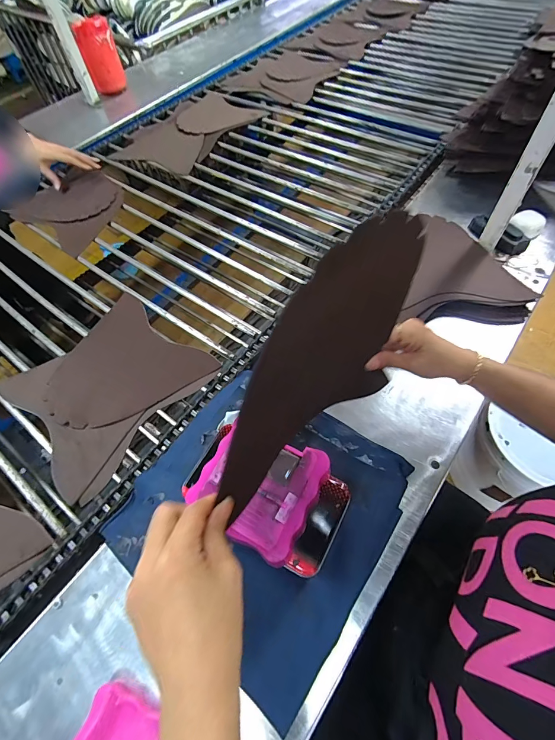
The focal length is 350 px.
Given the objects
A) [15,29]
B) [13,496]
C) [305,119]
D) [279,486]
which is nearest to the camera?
[279,486]

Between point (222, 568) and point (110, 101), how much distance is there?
1459 millimetres

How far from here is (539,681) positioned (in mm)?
185

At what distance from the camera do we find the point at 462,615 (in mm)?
249

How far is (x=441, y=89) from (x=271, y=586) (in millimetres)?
1327

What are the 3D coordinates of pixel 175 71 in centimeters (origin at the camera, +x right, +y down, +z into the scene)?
(-38.8, -112.8, 130.4)

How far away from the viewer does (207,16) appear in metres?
1.404

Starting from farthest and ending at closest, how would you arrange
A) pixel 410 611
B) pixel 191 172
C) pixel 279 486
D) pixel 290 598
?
pixel 191 172 → pixel 410 611 → pixel 290 598 → pixel 279 486

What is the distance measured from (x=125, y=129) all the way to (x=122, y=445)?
1.002 m

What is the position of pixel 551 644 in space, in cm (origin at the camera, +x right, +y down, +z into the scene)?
(15.2, 15.2, 19.2)

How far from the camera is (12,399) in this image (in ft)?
1.840

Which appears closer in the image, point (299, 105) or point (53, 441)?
point (53, 441)

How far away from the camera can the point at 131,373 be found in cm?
61.8

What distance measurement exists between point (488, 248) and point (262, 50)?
48.97 inches

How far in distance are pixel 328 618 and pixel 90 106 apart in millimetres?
1498

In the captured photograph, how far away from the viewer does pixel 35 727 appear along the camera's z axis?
347mm

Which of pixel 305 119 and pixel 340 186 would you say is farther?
pixel 305 119

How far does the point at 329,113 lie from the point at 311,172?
320 millimetres

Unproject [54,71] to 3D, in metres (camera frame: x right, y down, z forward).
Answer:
(-1.100, -1.475, 1.699)

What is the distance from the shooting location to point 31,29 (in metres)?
1.560

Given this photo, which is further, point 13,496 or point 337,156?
point 337,156

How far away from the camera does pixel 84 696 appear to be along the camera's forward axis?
35.4cm

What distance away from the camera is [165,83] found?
1.282 metres
